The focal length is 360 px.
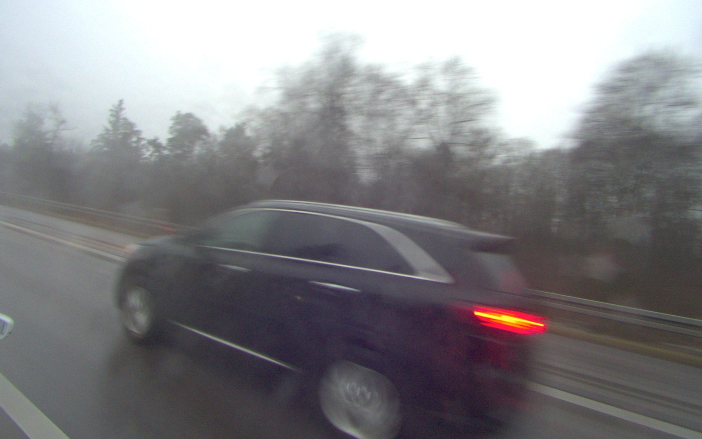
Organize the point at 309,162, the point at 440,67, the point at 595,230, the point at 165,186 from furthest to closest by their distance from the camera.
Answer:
the point at 309,162 → the point at 165,186 → the point at 595,230 → the point at 440,67

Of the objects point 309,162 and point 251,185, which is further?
point 309,162

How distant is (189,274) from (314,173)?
2139 cm

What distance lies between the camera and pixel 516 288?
2262mm

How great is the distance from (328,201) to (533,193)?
23.4 metres

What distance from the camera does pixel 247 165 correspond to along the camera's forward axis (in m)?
19.5

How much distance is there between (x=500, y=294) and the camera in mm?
2112

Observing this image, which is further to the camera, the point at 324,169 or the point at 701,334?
the point at 324,169

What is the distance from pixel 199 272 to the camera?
358cm

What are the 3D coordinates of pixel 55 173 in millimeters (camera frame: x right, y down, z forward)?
(-24680, -4453, 29911)

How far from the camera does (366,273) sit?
2.96 metres

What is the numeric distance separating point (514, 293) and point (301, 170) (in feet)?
67.4

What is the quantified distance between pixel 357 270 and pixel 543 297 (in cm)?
121

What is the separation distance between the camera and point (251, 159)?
2000 centimetres

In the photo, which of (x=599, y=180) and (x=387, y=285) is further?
(x=599, y=180)

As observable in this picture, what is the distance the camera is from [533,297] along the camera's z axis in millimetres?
2105

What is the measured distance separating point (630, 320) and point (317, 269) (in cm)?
711

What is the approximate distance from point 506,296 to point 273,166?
72.4 feet

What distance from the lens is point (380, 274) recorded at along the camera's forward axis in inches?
114

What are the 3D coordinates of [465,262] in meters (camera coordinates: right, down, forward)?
(0.75, 0.21, 2.39)

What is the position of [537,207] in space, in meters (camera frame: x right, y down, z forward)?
(1.20, -0.13, 2.33)

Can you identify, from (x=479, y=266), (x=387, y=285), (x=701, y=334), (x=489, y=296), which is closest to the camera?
(x=479, y=266)

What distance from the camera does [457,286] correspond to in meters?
2.28
